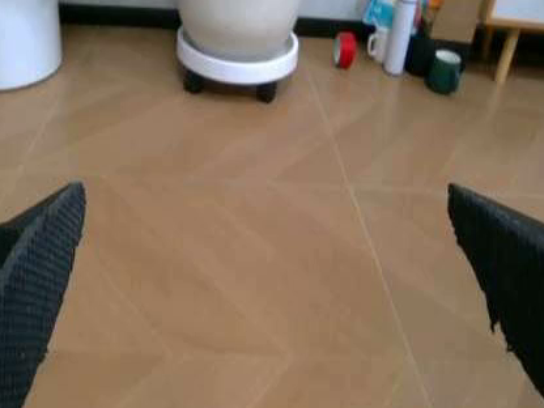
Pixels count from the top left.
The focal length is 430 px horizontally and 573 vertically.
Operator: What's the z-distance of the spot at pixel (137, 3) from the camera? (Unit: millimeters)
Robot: Around 1610 mm.
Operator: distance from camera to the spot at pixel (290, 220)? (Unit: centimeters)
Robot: Estimated at 95 cm.
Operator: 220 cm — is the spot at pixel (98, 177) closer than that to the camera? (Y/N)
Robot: Y
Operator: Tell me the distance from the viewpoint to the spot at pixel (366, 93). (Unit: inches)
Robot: Roughly 56 in.
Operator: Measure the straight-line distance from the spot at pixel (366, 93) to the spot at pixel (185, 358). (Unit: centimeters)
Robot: About 100 cm.
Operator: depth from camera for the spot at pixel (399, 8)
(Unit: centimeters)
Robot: Looks like 149 cm.
